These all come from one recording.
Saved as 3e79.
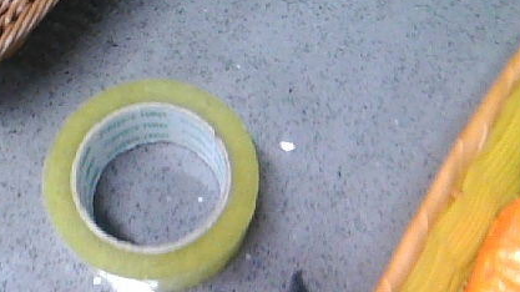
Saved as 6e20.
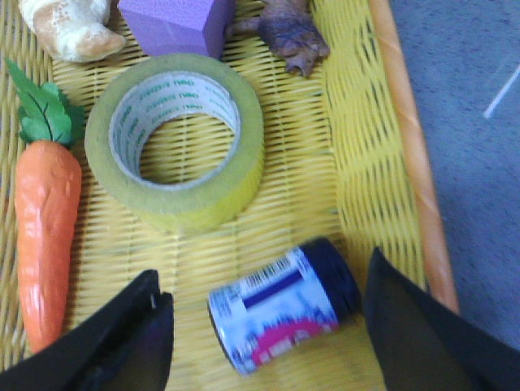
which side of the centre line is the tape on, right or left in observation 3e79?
left
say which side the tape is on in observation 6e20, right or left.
left
